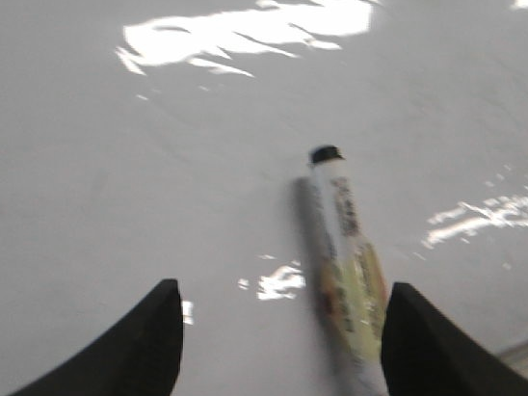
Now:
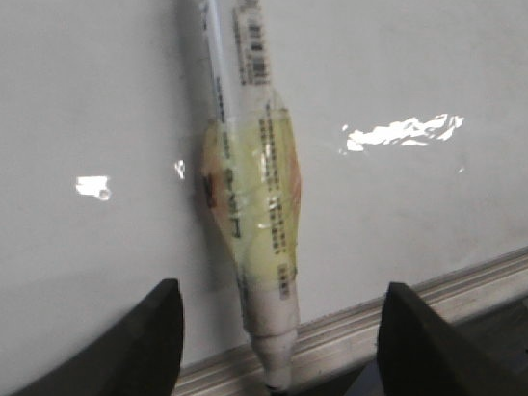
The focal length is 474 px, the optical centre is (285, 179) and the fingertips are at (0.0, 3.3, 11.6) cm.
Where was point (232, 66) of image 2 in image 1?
[337, 226]
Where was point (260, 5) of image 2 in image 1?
[351, 191]
